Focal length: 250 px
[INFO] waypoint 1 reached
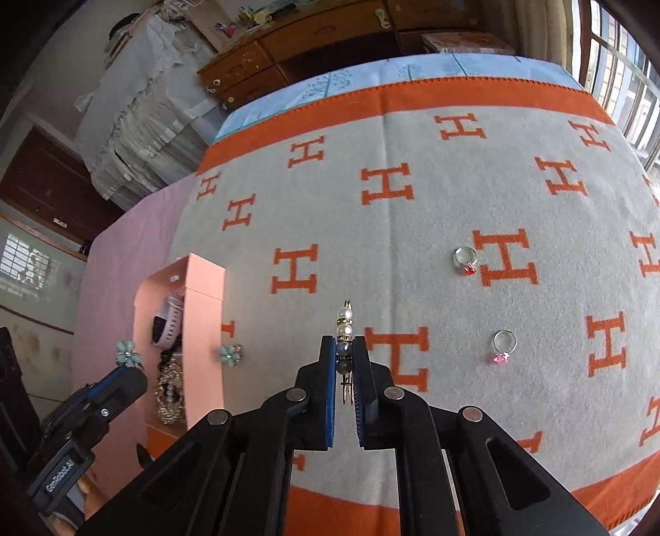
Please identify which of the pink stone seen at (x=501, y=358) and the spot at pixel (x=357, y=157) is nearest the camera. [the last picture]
the pink stone seen at (x=501, y=358)

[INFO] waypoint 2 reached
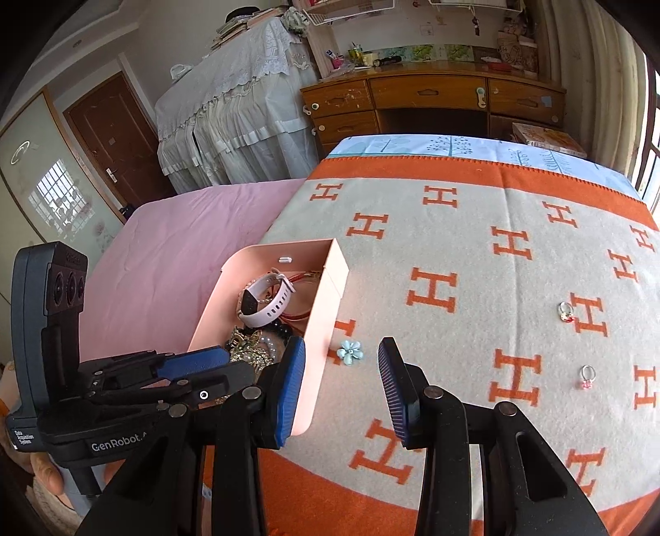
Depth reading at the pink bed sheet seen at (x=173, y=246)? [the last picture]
roughly 0.731 m

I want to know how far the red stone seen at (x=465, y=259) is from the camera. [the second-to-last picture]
roughly 0.167 m

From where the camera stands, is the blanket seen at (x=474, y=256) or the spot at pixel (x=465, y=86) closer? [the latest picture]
the blanket seen at (x=474, y=256)

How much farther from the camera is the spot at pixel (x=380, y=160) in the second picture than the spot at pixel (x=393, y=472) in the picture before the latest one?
0.256 m

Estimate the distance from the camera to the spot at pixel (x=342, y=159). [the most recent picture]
roughly 0.434 m

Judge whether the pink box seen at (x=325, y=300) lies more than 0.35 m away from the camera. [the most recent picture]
no

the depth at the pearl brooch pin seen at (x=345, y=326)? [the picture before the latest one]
roughly 0.121 m

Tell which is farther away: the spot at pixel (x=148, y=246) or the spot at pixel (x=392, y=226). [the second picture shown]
the spot at pixel (x=148, y=246)

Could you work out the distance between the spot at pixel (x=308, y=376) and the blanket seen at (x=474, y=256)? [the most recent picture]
roughly 0.198 m

